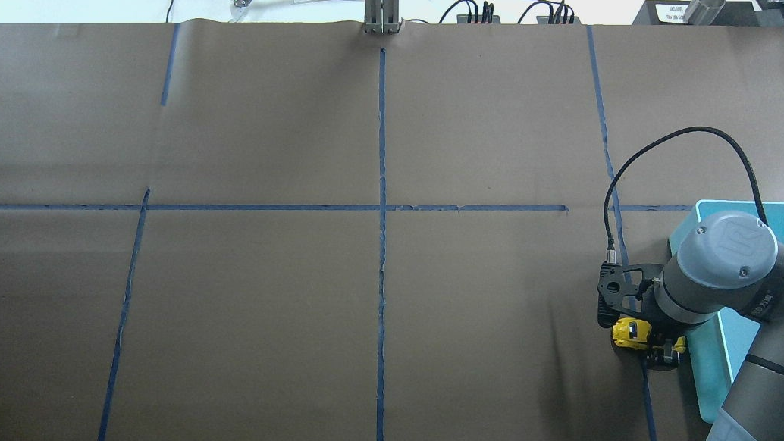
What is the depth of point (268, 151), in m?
0.936
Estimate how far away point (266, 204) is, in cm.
89.8
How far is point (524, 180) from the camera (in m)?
0.925
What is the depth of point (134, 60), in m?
1.003
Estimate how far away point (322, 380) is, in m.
0.795
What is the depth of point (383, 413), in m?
0.779
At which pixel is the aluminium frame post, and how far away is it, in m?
(381, 15), 0.990 m
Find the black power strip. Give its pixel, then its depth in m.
(566, 15), 1.129 m
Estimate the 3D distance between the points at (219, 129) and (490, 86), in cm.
50.2
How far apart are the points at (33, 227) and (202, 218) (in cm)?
27.5
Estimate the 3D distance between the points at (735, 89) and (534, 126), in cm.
38.9
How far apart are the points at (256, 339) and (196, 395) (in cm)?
11.8
